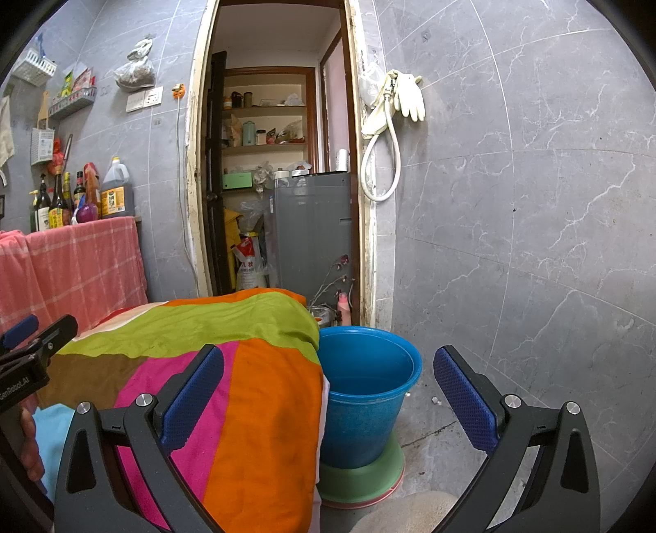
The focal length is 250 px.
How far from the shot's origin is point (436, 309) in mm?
849

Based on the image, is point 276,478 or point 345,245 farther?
point 345,245

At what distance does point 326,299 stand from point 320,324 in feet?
0.720

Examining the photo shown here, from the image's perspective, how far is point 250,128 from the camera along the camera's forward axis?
189.4 centimetres

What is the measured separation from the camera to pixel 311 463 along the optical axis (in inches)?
8.55

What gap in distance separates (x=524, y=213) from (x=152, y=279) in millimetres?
1242

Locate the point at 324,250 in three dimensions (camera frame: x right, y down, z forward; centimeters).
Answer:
(-0.5, -12.8, 141.3)

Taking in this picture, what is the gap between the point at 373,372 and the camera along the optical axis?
592mm

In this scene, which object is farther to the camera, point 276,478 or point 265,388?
point 265,388

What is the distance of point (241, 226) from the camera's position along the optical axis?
187.0 centimetres

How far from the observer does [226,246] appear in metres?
1.723

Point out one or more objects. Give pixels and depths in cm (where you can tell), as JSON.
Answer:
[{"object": "blue bucket", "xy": [369, 394]}, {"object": "green basin", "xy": [365, 480], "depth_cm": 43.3}, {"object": "small white scrap", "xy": [436, 401], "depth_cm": 80.4}]

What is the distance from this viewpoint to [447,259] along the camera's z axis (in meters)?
0.768

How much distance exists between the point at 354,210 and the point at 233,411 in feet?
3.367

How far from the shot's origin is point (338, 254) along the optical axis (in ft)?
4.735

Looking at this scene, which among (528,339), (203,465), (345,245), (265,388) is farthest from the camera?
(345,245)

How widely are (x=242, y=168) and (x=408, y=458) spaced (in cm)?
228.1

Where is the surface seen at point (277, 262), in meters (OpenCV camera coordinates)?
(-0.273, -0.063, 1.415)
